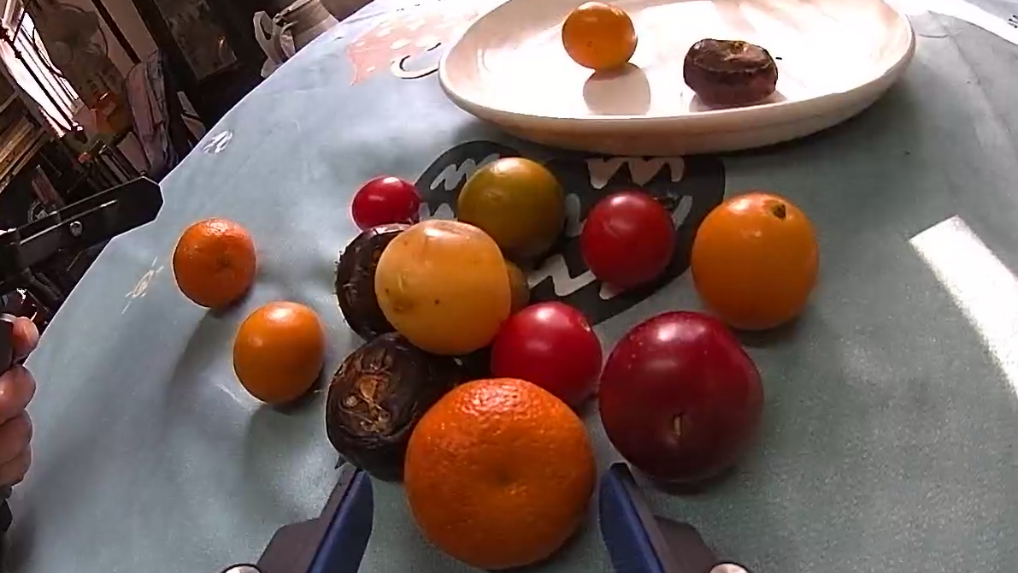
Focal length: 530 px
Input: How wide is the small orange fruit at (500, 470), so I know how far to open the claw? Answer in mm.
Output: approximately 42 mm
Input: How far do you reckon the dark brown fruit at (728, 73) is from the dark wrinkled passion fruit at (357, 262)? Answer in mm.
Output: approximately 166 mm
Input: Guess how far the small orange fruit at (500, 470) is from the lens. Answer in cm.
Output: approximately 10.7 cm
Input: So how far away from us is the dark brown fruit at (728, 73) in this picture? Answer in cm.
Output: approximately 18.0 cm
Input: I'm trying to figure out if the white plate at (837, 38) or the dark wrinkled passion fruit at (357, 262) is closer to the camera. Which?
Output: the dark wrinkled passion fruit
